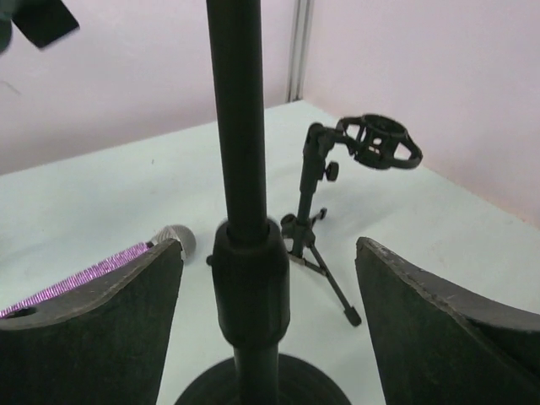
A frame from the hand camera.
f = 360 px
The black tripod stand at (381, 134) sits 37.5 centimetres from the camera.
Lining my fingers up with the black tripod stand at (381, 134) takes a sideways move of 11.6 centimetres to the right.
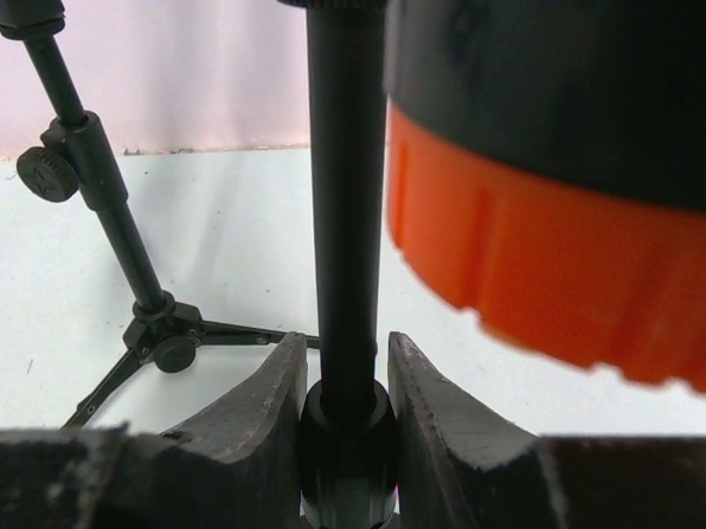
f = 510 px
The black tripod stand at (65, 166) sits 19.4 centimetres from the camera.
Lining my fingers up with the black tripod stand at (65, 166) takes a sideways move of 10.9 centimetres to the left.
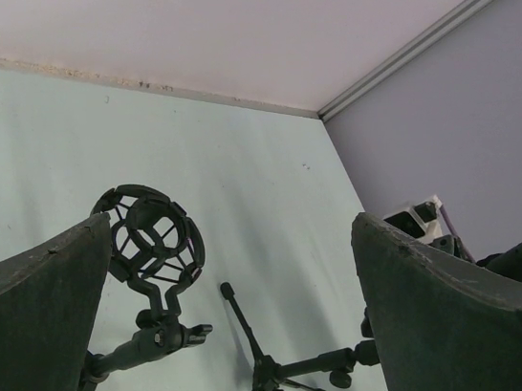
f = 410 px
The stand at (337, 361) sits 44.7 centimetres from the camera.
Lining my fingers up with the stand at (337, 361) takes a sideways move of 11.4 centimetres to the right.
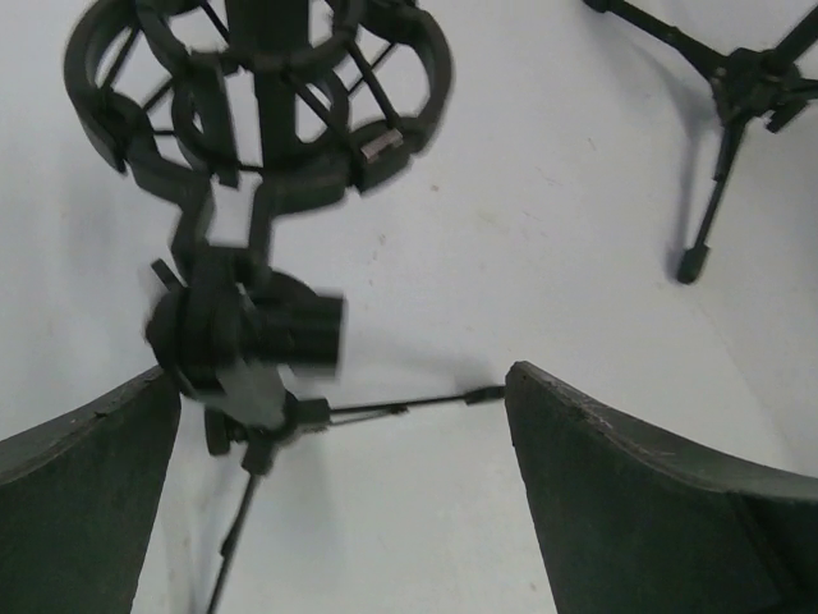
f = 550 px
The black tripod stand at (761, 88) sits 30.4 centimetres from the camera.
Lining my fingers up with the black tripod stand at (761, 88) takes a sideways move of 23.2 centimetres to the right.
